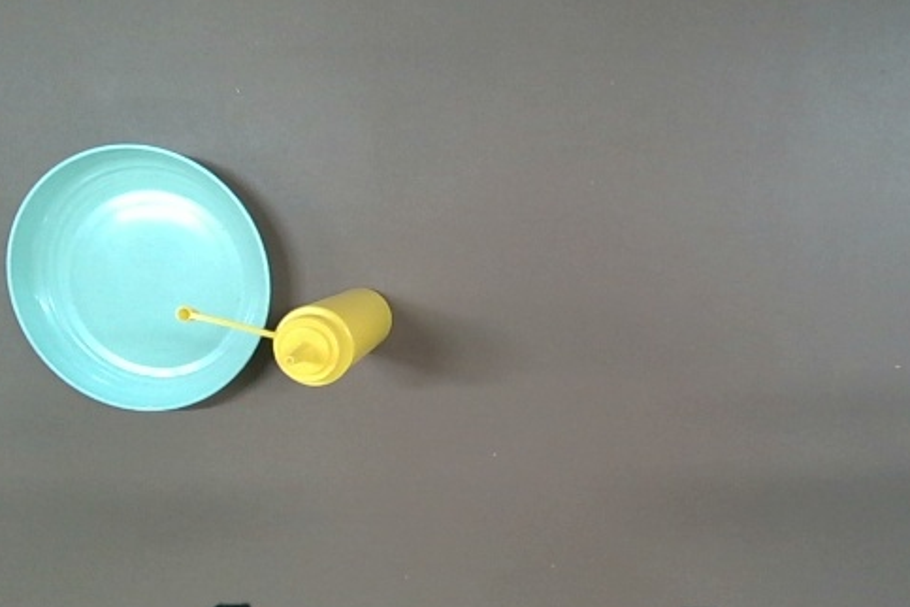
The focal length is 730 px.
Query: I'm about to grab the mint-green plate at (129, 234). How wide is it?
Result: 19.6 cm
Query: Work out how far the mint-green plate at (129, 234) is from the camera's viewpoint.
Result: 55.3 cm
